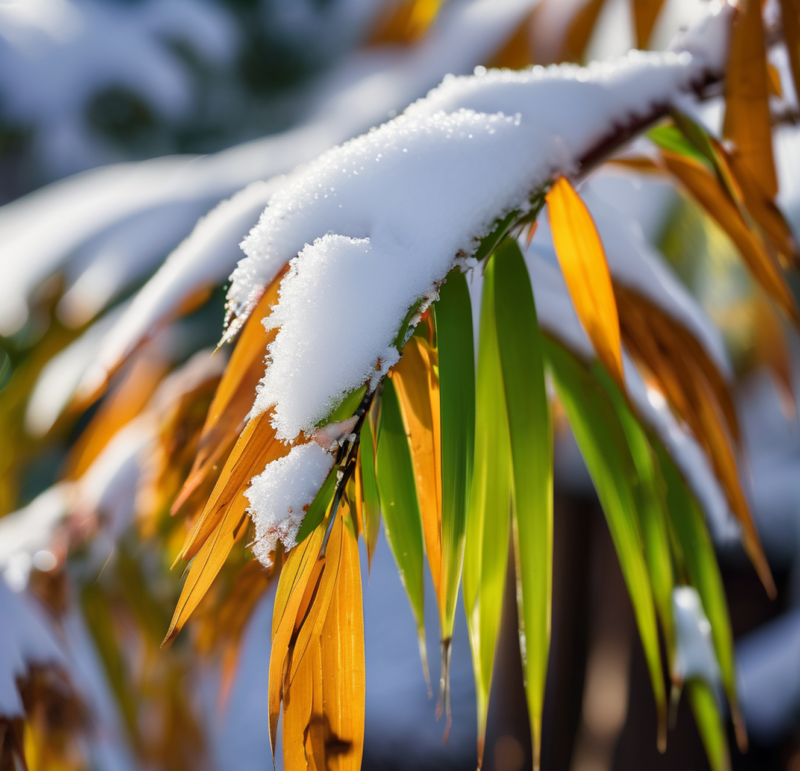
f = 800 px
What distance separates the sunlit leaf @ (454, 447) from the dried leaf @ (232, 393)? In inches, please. 2.1 in.
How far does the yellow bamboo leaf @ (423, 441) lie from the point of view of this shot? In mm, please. 168 mm.
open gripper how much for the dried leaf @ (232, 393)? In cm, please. 0.8 cm.
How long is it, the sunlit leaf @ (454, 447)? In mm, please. 89 mm.
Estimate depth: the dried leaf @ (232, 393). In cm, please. 17.9 cm.
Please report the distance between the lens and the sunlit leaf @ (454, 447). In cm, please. 15.6 cm.
